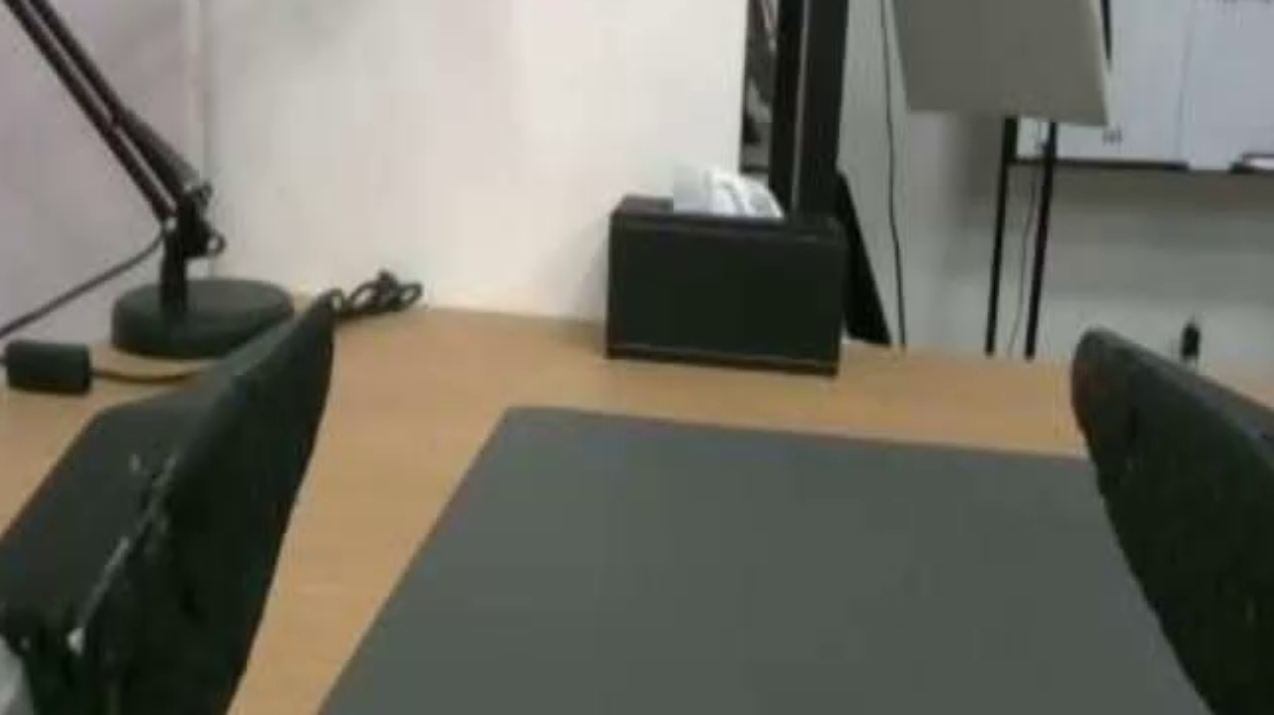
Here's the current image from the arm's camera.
Q: Give me a length estimate for the black tissue box at [741, 293]. In cm, please.
A: 20.2 centimetres
Q: Camera-to-black tissue box at [741, 293] range, in cm?
A: 82.7 centimetres
